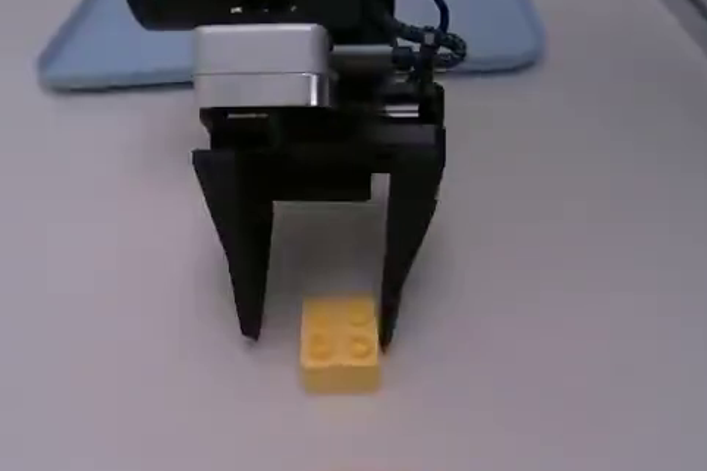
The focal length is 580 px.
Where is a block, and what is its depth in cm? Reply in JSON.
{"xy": [339, 352], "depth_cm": 23.2}
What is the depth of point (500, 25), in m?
0.447
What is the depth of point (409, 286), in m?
0.279
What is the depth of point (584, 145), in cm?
34.8
